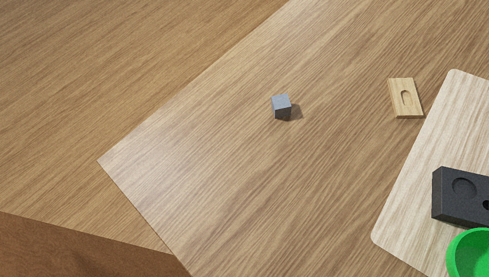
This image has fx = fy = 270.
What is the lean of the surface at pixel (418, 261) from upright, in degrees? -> 90
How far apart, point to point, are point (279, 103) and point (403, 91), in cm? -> 23.3
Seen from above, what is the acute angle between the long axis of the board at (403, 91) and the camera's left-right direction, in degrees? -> 87
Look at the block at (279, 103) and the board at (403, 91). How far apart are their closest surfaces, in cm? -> 18.4
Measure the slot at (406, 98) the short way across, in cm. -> 1.8
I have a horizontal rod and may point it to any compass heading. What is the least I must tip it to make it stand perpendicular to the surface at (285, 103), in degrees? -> 90
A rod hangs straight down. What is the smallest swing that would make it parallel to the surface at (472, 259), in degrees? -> 90
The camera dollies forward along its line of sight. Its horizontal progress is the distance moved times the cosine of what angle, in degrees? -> 62
